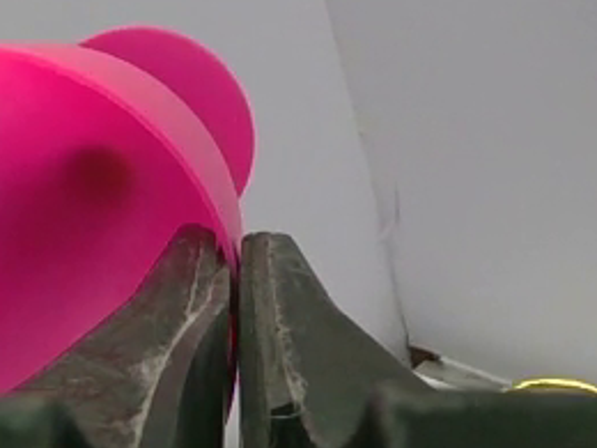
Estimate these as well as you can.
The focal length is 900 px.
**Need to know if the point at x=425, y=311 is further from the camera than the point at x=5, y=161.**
yes

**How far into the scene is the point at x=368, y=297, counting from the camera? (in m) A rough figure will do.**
approx. 0.97 metres

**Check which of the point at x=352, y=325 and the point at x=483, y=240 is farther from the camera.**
the point at x=483, y=240

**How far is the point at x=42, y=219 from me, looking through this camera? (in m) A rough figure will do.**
approx. 0.14 metres

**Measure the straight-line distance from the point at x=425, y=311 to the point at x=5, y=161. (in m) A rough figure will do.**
approx. 0.85 metres

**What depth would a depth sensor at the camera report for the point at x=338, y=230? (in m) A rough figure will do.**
approx. 0.92 metres

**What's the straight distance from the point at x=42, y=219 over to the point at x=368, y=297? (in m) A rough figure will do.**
approx. 0.84 metres

